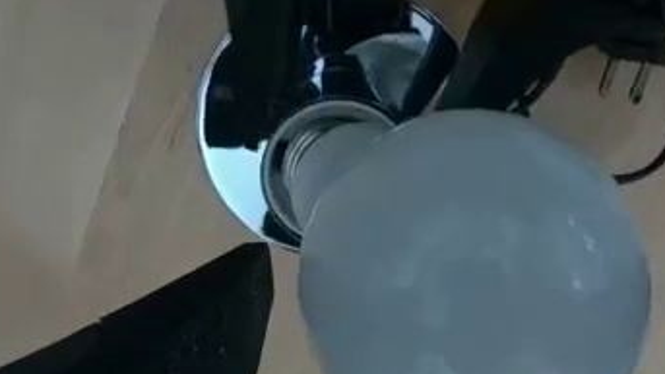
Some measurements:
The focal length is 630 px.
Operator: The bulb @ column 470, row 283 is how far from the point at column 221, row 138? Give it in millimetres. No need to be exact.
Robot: 157 millimeters
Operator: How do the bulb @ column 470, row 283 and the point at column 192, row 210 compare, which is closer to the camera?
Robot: the bulb @ column 470, row 283
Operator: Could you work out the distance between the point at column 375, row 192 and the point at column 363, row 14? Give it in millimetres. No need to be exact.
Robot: 134 millimeters
